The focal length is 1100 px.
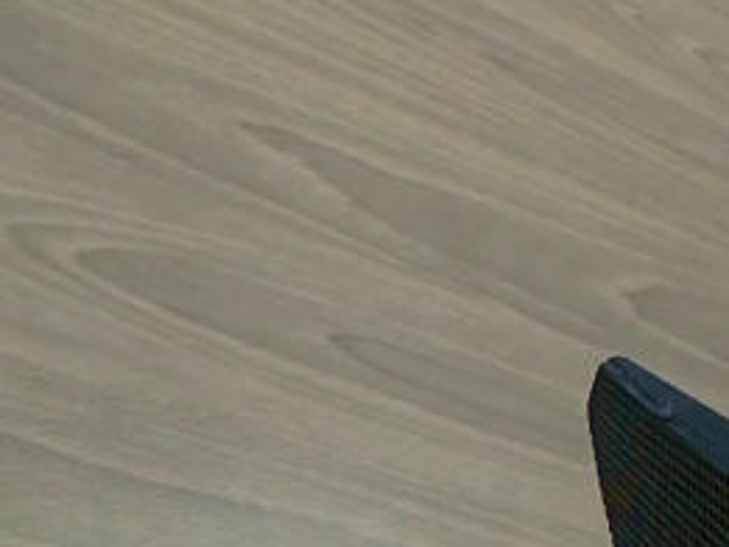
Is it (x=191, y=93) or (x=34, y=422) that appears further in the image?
(x=191, y=93)

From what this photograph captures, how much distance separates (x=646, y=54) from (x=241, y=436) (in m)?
0.325

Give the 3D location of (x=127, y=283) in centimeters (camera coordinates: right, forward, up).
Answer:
(-7.9, 35.9, -0.3)

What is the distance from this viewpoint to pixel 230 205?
15.49 inches

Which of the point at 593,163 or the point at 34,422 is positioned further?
the point at 593,163

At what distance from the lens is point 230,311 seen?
37.6 cm

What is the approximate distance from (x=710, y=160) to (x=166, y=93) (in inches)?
11.66

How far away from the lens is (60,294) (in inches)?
13.61

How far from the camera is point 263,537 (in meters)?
0.350

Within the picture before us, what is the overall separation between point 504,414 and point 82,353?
166mm

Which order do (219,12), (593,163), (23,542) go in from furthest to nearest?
(593,163) > (219,12) > (23,542)

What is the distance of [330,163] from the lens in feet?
1.399

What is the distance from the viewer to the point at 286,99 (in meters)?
0.427

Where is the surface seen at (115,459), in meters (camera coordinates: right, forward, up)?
(-0.076, 0.334, -0.057)

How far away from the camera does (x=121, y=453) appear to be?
336mm

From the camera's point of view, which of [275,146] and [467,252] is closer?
[275,146]

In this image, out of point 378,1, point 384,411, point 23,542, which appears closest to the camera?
point 23,542

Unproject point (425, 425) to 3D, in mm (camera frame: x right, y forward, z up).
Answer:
(22, 401, -55)

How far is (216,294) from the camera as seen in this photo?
0.376 meters

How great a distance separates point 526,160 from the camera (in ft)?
1.596

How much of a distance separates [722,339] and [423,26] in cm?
19.7

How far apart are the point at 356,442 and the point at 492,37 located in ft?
0.718

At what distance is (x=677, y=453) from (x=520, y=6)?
0.439 metres
